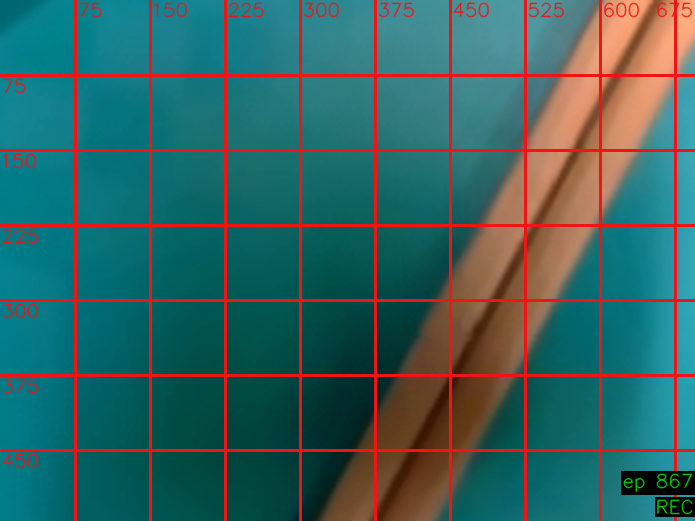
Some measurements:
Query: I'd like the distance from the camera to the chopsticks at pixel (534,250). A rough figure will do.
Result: Around 13 cm.
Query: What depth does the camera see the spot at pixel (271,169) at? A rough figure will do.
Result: Around 14 cm.
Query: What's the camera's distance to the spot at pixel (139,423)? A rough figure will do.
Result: Around 14 cm.
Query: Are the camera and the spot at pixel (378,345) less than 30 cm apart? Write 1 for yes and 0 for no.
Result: 1
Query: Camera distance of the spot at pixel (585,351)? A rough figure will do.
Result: Around 13 cm.
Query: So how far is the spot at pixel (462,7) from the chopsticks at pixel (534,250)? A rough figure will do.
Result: Around 3 cm.
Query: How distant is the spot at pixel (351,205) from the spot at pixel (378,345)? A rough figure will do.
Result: Around 2 cm.
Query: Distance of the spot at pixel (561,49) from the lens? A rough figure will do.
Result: Around 13 cm.
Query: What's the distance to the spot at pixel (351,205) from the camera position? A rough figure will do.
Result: Around 14 cm.
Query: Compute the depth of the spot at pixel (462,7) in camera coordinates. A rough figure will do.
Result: Around 13 cm.
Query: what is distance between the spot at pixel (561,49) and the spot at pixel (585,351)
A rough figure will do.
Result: Around 4 cm.
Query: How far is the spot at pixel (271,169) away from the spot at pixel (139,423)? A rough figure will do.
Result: Around 4 cm.
